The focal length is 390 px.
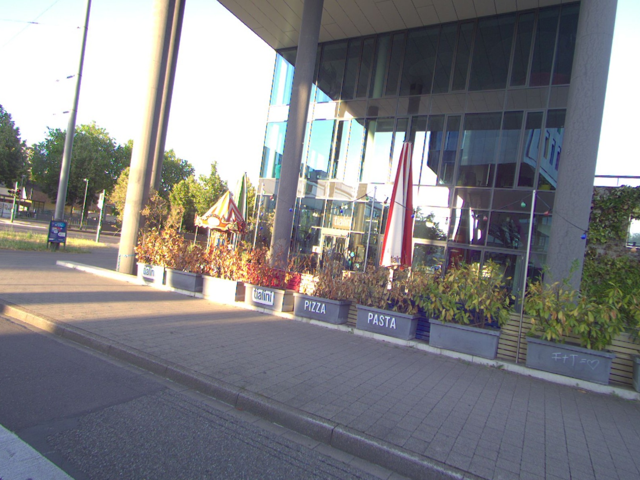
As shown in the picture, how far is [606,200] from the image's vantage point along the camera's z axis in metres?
16.5

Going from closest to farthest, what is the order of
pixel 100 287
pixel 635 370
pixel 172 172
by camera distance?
1. pixel 635 370
2. pixel 100 287
3. pixel 172 172

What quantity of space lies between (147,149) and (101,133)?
6838cm

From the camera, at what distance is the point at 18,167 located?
5008 centimetres

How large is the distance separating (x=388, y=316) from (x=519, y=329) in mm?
2014

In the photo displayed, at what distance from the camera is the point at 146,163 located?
11.5 m

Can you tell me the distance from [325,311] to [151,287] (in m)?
4.93

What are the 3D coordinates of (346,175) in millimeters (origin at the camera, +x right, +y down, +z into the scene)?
(1161, -2701, 17441)

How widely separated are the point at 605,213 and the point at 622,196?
2.78 feet

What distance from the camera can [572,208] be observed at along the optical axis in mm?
7301

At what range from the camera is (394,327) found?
6513mm

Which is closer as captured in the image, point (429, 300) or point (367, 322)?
point (429, 300)

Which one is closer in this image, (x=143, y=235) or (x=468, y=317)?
(x=468, y=317)

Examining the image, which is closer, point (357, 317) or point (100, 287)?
point (357, 317)

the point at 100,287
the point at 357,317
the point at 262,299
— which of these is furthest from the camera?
the point at 100,287

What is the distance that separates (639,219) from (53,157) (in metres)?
69.4

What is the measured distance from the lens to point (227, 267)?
8.36m

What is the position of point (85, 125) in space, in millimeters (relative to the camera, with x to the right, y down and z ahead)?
(-41446, -19521, 70383)

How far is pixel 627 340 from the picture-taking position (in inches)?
214

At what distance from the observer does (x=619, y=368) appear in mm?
5438

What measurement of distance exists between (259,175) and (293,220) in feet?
26.7

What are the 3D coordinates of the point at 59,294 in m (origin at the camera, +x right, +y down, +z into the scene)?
(-4.85, 0.98, 7.31)

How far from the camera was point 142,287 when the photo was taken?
952cm
